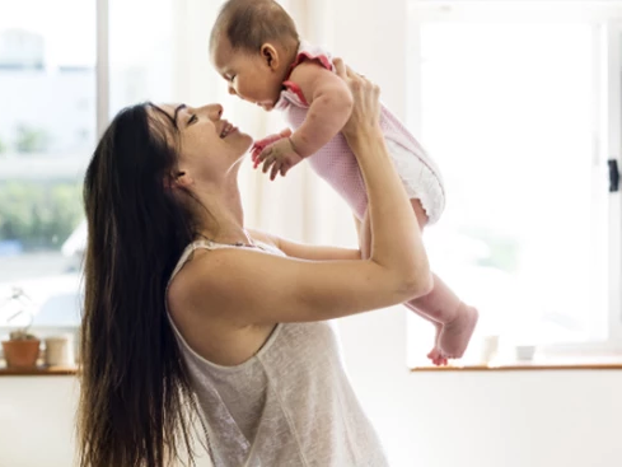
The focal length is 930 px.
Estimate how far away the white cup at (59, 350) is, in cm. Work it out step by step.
Edges: (59, 335), (59, 368)
True size: about 10.7 cm
Apparent size = 368 - 335 = 33 px
Depth = focal length * true size / apparent size = 930 * 10.7 / 33 = 301.5 cm
